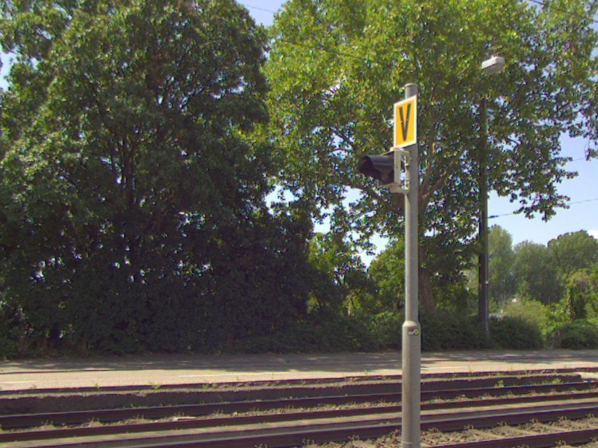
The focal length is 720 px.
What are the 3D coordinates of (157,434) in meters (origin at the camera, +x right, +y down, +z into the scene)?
(-1.85, 2.61, 9.03)

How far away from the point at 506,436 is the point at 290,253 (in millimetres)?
18281

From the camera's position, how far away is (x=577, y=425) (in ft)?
34.9

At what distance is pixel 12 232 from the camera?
21.7 metres

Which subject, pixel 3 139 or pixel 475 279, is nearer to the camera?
pixel 3 139

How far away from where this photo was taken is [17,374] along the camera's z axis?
627 inches

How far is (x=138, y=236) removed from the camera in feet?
75.0

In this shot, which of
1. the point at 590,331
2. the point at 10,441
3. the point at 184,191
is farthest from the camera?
the point at 590,331

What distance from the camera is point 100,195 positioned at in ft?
66.4

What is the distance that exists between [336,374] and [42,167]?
958 centimetres

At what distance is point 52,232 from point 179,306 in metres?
4.66

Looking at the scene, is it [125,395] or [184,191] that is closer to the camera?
[125,395]

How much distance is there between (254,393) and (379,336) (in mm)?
16101

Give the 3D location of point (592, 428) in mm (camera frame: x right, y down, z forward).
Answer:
(3748, 2515, 9066)

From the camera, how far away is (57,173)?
809 inches

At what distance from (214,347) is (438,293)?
22.5 m

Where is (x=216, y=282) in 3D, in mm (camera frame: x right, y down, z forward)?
(-2827, 1924, 24463)

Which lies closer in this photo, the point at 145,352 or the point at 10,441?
the point at 10,441

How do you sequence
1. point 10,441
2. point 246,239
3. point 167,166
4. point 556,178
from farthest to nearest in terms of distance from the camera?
point 556,178 > point 246,239 > point 167,166 > point 10,441

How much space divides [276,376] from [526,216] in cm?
1616

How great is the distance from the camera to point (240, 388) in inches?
488

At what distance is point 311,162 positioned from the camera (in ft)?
102

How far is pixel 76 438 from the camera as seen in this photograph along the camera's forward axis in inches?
334
